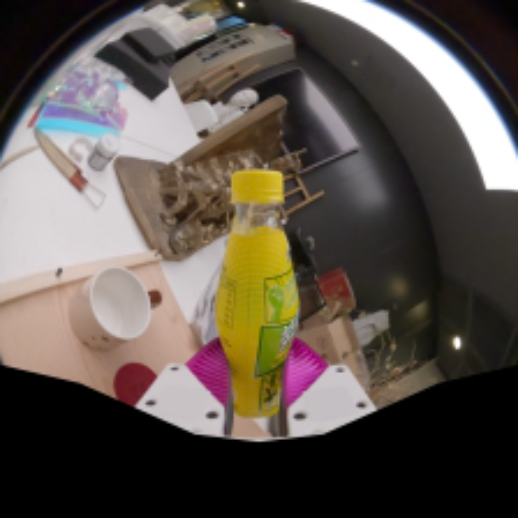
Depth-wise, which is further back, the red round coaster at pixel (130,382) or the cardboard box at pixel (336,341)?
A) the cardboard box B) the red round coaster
A) the cardboard box
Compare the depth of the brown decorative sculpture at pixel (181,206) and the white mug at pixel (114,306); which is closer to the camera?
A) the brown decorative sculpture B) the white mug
B) the white mug
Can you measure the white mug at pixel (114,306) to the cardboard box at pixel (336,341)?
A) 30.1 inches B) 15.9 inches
A) 30.1 inches
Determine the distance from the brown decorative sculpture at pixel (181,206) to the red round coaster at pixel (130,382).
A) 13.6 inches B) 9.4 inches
A) 13.6 inches
